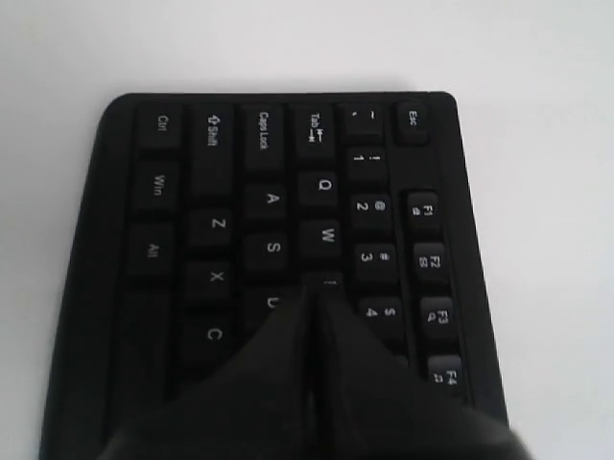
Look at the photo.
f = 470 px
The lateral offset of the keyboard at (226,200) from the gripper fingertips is three centimetres to the left.
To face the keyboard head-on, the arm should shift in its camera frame up.
